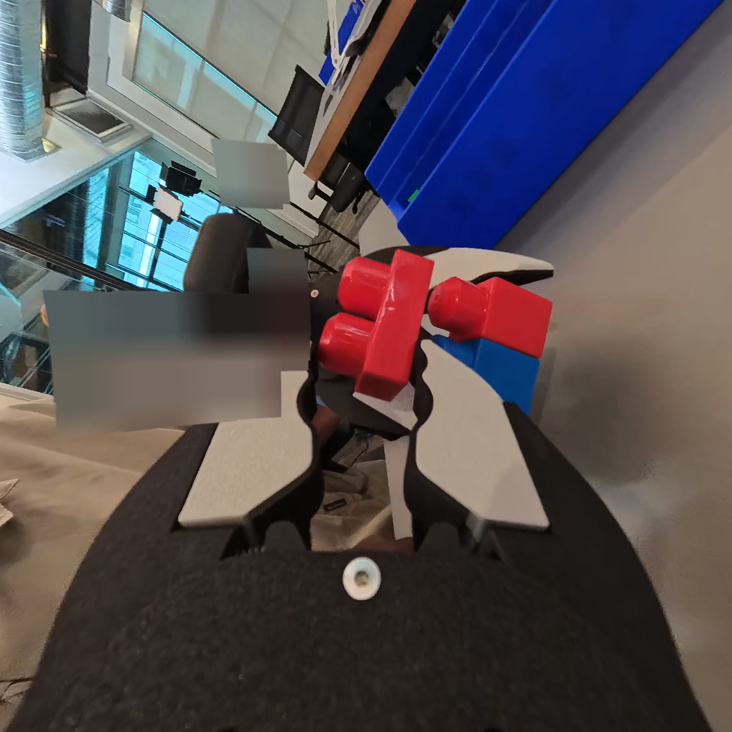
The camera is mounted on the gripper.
depth at the spot at pixel (304,31) ... 360 centimeters
the spot at pixel (27,270)–the spot at pixel (304,31) distance ... 402 centimeters
dist the spot at pixel (201,77) to the spot at pixel (381,185) ... 519 centimeters
